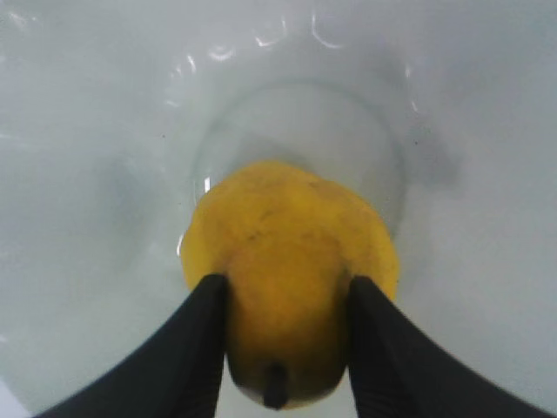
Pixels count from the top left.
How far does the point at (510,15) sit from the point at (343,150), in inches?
3.0 in

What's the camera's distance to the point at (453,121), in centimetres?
17.4 cm

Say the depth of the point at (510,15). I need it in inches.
6.1 in

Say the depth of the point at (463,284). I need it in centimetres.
18.5 cm

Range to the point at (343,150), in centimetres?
18.1 cm

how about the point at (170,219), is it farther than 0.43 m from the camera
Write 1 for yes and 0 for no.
0

